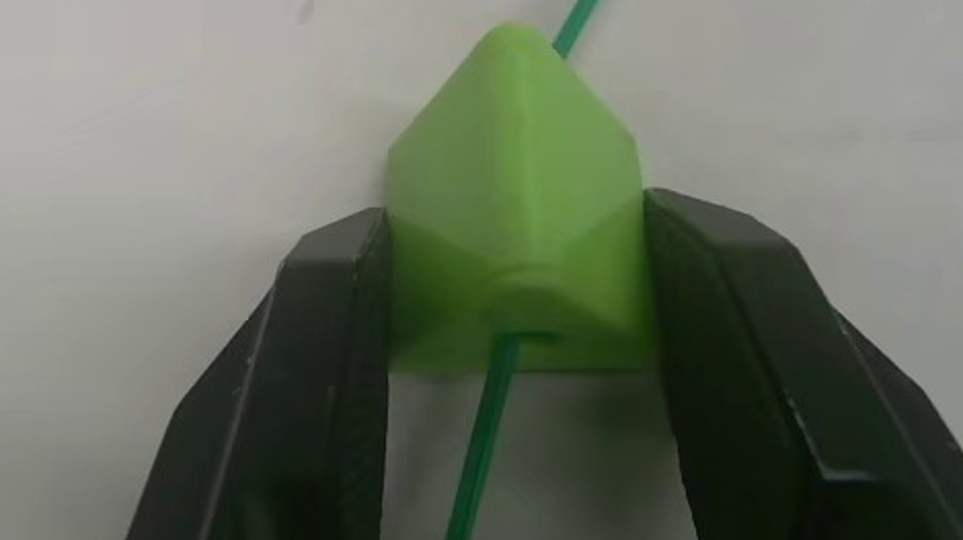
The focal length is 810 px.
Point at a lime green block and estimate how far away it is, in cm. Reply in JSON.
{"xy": [520, 210], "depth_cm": 7.9}
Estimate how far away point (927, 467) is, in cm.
6.0
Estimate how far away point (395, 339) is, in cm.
9.2
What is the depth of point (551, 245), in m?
0.08
